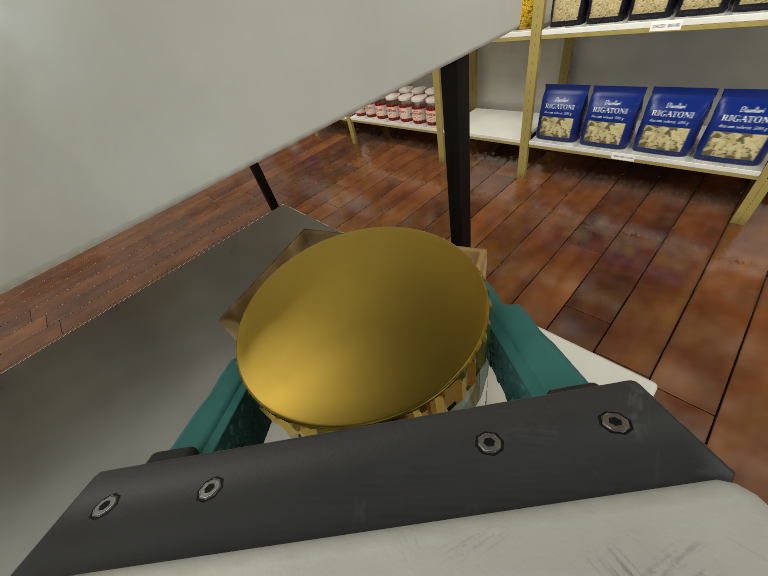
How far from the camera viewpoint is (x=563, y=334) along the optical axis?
926mm

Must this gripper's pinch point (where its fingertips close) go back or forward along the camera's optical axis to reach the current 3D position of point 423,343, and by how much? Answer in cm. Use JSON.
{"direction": "back", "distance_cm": 6.4}

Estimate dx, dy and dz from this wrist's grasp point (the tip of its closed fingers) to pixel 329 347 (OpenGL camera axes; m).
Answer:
(-0.012, -0.004, 0.058)

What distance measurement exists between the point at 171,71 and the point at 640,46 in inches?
69.71

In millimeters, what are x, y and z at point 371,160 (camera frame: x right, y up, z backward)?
(-79, 806, -2040)

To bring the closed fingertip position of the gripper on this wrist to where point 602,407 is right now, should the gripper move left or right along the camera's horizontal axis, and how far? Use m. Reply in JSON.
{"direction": "right", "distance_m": 0.041}

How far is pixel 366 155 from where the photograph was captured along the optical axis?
2.11 m

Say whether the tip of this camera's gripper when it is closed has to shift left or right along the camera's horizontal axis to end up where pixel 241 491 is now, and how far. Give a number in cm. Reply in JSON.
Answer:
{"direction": "left", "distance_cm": 2.2}

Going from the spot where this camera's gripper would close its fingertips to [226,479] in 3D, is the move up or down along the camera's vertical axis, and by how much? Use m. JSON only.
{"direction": "down", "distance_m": 0.022}

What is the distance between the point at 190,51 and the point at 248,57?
2.4 centimetres

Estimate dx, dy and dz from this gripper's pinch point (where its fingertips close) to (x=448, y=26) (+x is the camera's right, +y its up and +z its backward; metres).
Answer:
(0.047, 0.189, -0.065)

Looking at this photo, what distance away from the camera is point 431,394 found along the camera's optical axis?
0.08 metres

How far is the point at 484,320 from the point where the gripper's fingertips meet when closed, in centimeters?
7.0

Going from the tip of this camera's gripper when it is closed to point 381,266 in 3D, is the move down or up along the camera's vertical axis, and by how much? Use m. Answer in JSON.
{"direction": "up", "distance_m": 0.021}

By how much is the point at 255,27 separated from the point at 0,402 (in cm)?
53.3

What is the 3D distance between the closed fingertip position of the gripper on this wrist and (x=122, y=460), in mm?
319

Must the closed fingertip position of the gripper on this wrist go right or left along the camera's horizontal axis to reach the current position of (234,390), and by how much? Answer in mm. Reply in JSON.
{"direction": "left", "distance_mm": 45}

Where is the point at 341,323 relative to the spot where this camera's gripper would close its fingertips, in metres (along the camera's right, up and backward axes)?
(-0.010, 0.003, 0.053)

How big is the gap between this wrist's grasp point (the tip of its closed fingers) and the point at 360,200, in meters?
1.63

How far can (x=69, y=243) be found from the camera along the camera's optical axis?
0.13 m
